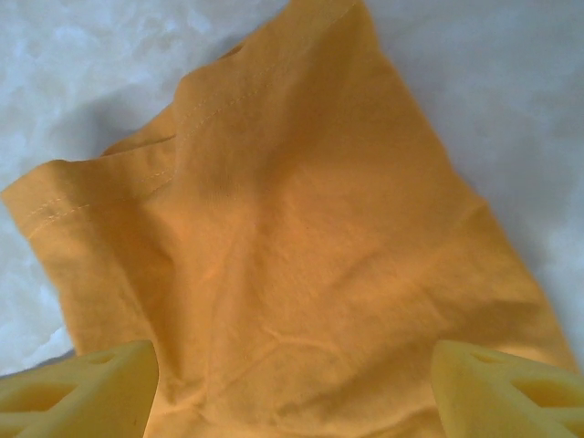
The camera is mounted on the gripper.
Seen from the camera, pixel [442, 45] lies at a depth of thirteen centimetres.
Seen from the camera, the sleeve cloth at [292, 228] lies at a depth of fourteen centimetres.
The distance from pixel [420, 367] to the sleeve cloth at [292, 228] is seven centimetres.
